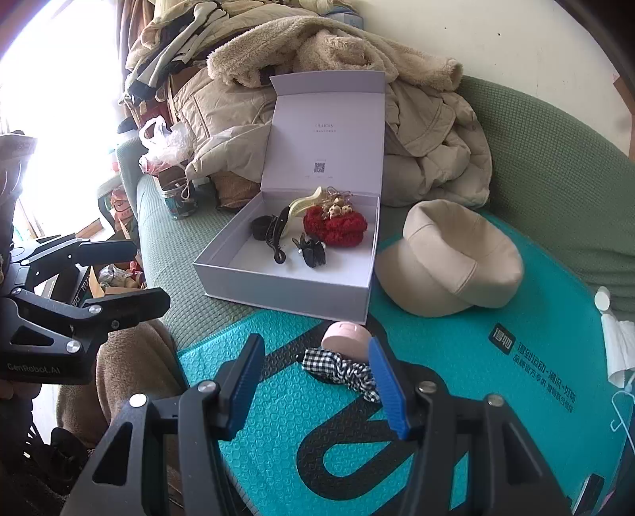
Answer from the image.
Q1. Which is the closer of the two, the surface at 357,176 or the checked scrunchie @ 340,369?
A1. checked scrunchie @ 340,369

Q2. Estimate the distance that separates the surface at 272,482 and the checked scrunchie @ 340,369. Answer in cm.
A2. 13.0

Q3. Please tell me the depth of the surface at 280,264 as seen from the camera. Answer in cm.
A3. 36.0

